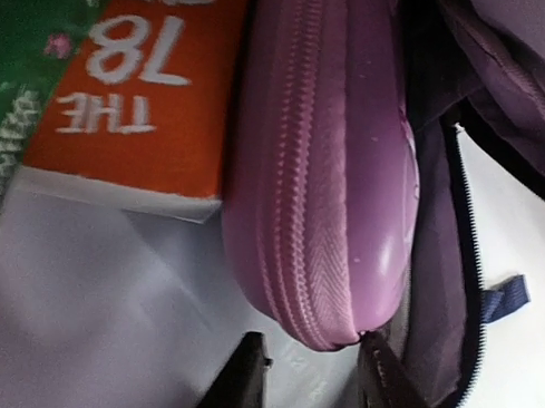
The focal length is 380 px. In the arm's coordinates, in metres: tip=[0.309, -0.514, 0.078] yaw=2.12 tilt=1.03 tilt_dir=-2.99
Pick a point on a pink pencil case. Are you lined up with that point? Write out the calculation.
Pink pencil case: pixel (327, 138)
Where the gripper would land, going straight down: (227, 336)
Error right in the picture: about -0.023 m (measured parallel to the ground, though from here the point appears right of the landing spot)
Error up in the picture: about 0.039 m
Picture right, in the arm's axes = (cos(yaw), sin(yaw)) = (cos(2.12), sin(2.12)) = (-0.522, 0.853)
Picture up, in the arm's axes = (-sin(yaw), cos(yaw)) = (-0.853, -0.522)
Move = error right * picture right + error up * picture up = -0.023 * (-0.522, 0.853) + 0.039 * (-0.853, -0.522) = (-0.021, -0.040) m
Goal = tip + move = (0.309, -0.514) + (-0.021, -0.040) = (0.288, -0.554) m
Distance to move = sqrt((-0.021)^2 + (-0.040)^2) = 0.045 m
Lined up (within 0.02 m)? 0.045 >= 0.02, so no
